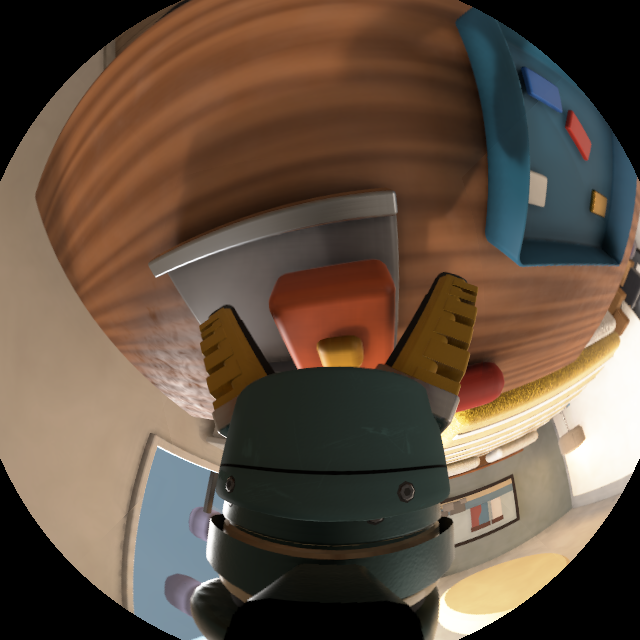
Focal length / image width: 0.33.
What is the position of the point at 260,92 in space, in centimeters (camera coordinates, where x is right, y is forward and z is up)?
(-4.1, 7.9, 15.7)

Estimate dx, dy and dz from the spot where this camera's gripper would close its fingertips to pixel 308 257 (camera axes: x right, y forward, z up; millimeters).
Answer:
(-16, 26, 38)

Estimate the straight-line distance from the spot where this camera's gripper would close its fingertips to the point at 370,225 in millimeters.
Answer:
61

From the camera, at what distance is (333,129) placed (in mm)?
101

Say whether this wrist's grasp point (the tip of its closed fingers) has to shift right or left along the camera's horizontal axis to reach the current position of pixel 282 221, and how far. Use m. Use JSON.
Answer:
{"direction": "left", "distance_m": 0.029}

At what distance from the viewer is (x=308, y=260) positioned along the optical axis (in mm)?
145

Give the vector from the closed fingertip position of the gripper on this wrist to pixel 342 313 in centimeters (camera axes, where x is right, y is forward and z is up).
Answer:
(0.4, -1.0, -0.3)

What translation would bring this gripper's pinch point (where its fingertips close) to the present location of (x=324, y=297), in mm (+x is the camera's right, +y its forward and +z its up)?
(-6, -15, 5)

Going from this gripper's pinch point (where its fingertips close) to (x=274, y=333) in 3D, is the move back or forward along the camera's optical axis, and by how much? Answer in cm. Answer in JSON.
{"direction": "forward", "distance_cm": 7.8}

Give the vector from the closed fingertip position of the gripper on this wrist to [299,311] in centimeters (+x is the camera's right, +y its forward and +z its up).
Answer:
(-1.9, -1.0, -0.2)

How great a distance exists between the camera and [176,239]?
15.6 centimetres

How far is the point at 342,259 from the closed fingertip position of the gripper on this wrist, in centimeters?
4.5

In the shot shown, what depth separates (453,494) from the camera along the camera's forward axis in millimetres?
1881

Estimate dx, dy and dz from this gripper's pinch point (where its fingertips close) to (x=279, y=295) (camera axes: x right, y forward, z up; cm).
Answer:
(-2.9, -1.0, 0.6)

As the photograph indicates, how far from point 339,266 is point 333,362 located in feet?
0.18

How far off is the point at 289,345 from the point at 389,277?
0.231 feet

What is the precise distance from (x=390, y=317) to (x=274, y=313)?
6.2 centimetres

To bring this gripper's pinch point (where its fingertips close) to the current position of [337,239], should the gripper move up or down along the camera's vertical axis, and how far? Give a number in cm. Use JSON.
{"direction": "up", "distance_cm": 4.7}

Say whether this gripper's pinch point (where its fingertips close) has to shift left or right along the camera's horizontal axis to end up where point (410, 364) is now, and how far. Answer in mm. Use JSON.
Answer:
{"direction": "right", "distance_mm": 21}

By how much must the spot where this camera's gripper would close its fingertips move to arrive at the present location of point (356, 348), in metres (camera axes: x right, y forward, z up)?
(0.013, -0.001, -0.023)
